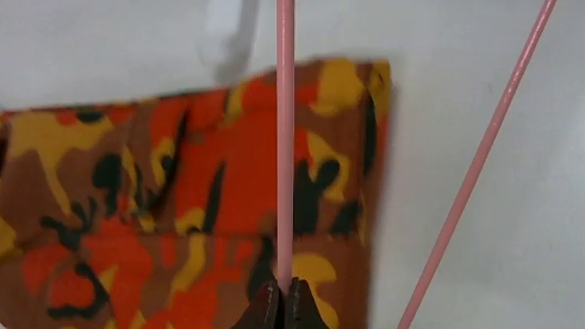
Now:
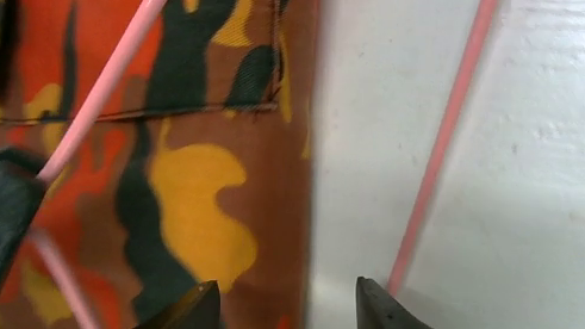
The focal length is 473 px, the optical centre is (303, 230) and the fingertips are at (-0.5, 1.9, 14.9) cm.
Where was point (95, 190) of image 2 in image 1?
[231, 279]
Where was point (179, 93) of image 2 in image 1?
[299, 224]
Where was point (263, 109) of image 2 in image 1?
[350, 236]
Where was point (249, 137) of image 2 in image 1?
[341, 252]
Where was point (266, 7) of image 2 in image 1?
[356, 181]
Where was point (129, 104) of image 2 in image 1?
[262, 228]
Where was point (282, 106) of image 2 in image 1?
[361, 236]
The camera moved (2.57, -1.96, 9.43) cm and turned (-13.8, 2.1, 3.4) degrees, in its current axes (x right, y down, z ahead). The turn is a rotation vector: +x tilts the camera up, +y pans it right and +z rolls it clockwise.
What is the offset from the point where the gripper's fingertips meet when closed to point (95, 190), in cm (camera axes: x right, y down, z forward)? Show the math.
Match in image 1: (231, 279)
Lens distortion: small
Corrected for the turn = (231, 279) rotated by (13.8, -2.1, -3.4) degrees = (212, 169)
Disparity in x = 212 − 95 = 117 px
Pixels from centre = 212 − 303 = -91 px
Depth = (focal length × move right − pixels from centre × move ahead) ÷ disparity = (473 × 2.57 − (-91) × 9.43) ÷ 117 = (1215.61 − (-858.13)) ÷ 117 = 2073.74 ÷ 117 = 17.7 cm
Right of the camera = (x − centre x) × depth ÷ focal length = (95 − 303) × 17.7 ÷ 473 = -7.8 cm
Down from the camera = (y − centre y) × depth ÷ focal length = (190 − 230) × 17.7 ÷ 473 = -1.5 cm
Offset = (right, down, depth) − fingertips = (-7.8, -1.5, 17.7) − (-0.5, 1.9, 14.9) = (-7.3, -3.4, 2.8) cm
Would the fingertips close on that exact spot? no
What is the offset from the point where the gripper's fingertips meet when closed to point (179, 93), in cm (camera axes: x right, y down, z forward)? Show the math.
Match in image 1: (299, 224)
Lens distortion: small
Corrected for the turn = (299, 224) rotated by (13.8, -2.1, -3.4) degrees = (277, 108)
Disparity in x = 277 − 179 = 98 px
Pixels from centre = 277 − 303 = -26 px
Depth = (focal length × move right − pixels from centre × move ahead) ÷ disparity = (473 × 2.57 − (-26) × 9.43) ÷ 98 = (1215.61 − (-245.18)) ÷ 98 = 1460.79 ÷ 98 = 14.9 cm
Right of the camera = (x − centre x) × depth ÷ focal length = (179 − 303) × 14.9 ÷ 473 = -3.9 cm
Down from the camera = (y − centre y) × depth ÷ focal length = (93 − 230) × 14.9 ÷ 473 = -4.3 cm
Offset = (right, down, depth) − fingertips = (-3.9, -4.3, 14.9) − (-0.5, 1.9, 14.9) = (-3.4, -6.2, 0.0) cm
Would the fingertips close on that exact spot? no
